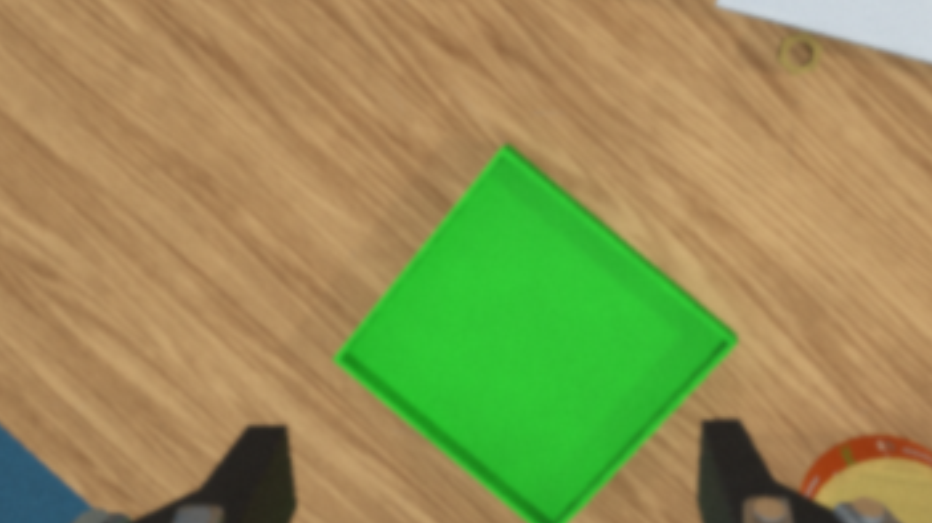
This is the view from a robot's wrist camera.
Q: how far till the fingertips are even with the nut at (813, 54)
A: around 27.2 cm
Q: How far should the hand move laterally to line up with the tray at (535, 343)?
A: right: 0.2 cm
Q: What two moves in the plane normal to the approach direction would put the TCP in line with the nut at (813, 54)?
A: right: 14.1 cm, then up: 2.9 cm
Q: Would a 40 cm advance of the TCP along its approach vector fall short of the tray at (535, 343)?
A: no
Q: Find the left/right offset of the can at (904, 492) relative to the tips of the gripper.
A: right: 18.6 cm
Q: The can at (904, 492) is how far from the camera?
A: around 40.9 cm
Q: wrist view, fingers at the can at (904, 492), up or down?
A: down
